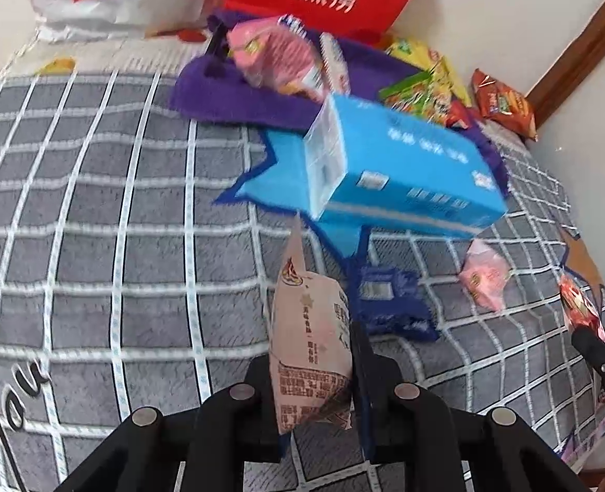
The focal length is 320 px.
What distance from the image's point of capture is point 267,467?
12.9 cm

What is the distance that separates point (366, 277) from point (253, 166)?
11.5 centimetres

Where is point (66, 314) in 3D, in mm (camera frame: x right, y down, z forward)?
(-126, 36, 133)

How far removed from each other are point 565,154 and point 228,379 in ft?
2.56

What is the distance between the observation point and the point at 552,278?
29.4 centimetres

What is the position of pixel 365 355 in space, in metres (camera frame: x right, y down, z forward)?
(0.019, 0.033, 0.091)

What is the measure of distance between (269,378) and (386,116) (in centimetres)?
20.6

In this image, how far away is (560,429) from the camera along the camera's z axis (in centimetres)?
19.4

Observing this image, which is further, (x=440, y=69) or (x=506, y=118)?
(x=506, y=118)

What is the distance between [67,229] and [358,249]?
0.20 metres

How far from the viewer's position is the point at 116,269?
15.9 centimetres

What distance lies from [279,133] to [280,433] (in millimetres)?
239

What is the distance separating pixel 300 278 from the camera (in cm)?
10.3

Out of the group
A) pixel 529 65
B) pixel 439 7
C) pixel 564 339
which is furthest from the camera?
pixel 529 65

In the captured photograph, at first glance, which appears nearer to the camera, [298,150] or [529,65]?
[298,150]

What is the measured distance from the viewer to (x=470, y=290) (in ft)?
0.77

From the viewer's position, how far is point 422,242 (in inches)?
9.81

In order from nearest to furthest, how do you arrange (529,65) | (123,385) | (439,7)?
(123,385) < (439,7) < (529,65)

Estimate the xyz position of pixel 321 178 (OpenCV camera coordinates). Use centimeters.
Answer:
(1.3, -4.6, 21.8)

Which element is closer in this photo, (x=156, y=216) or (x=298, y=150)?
(x=156, y=216)

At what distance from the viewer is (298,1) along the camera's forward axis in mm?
322

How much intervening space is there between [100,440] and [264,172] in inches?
8.01

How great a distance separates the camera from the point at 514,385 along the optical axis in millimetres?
201
